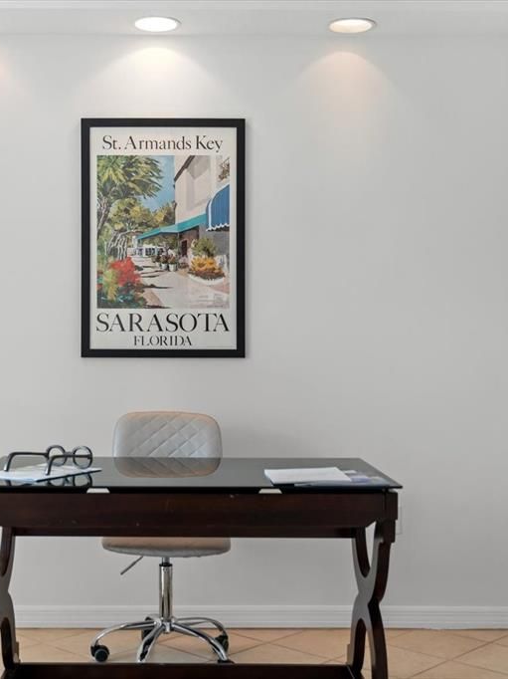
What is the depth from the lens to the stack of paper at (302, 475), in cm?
283.3
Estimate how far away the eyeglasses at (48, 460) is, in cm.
304.9
